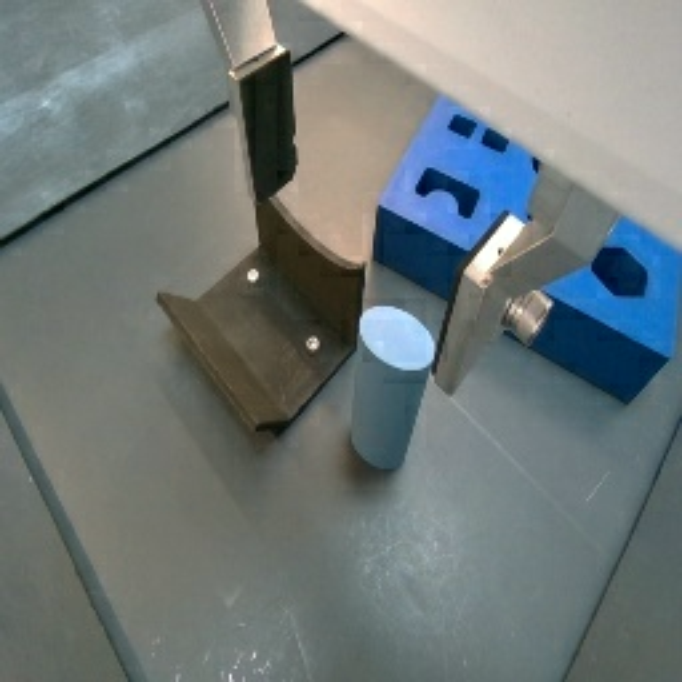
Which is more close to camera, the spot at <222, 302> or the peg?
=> The peg.
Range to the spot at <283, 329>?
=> About 342 millimeters.
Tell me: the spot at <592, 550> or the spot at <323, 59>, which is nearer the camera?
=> The spot at <592, 550>.
